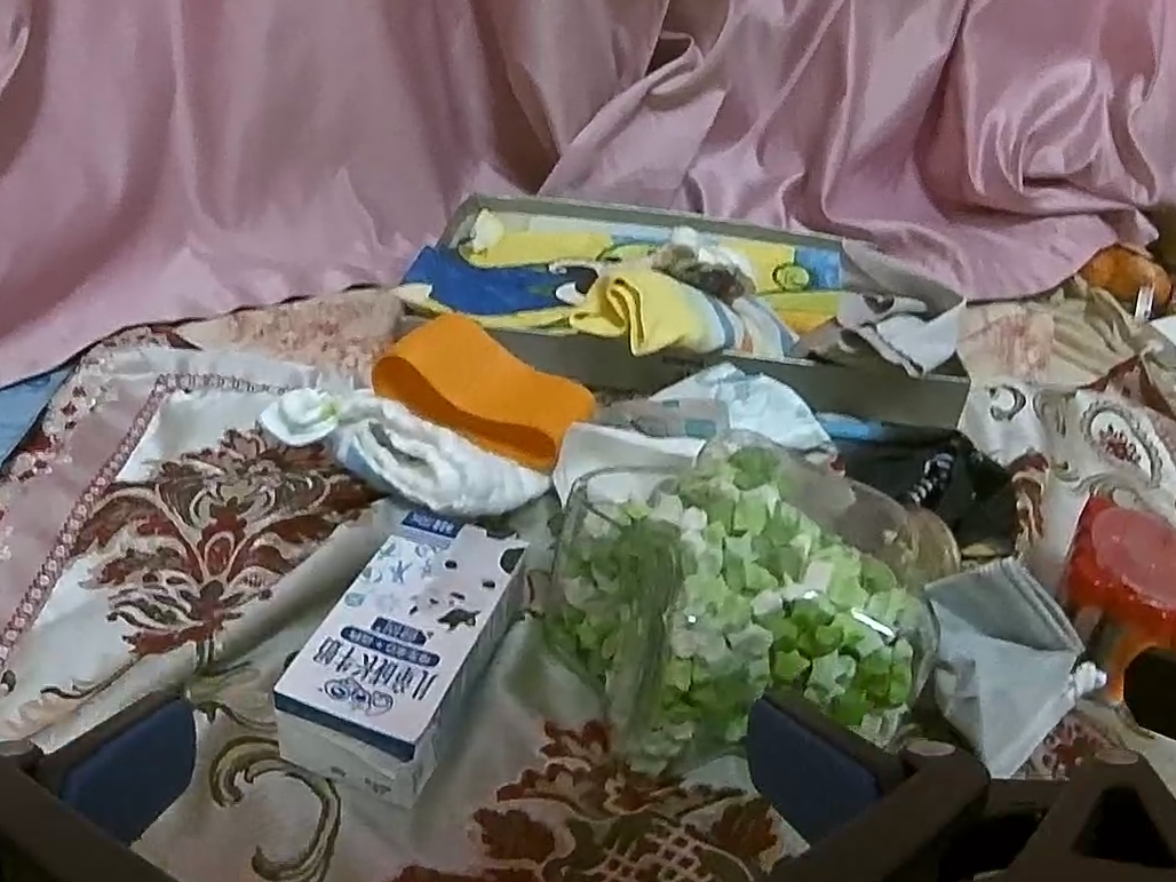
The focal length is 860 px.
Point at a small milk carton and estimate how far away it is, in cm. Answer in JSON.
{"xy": [368, 698], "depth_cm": 27.3}
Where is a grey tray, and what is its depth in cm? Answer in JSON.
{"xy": [864, 389], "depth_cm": 46.2}
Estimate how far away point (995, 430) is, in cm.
47.3
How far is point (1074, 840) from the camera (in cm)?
6.4
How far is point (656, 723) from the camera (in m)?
0.273
